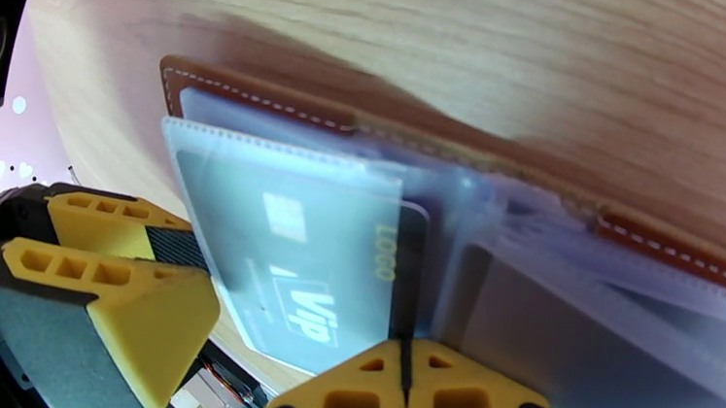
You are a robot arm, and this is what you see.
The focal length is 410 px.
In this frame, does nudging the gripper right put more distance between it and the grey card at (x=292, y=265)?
Yep
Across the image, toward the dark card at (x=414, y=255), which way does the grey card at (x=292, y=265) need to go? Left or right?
Right
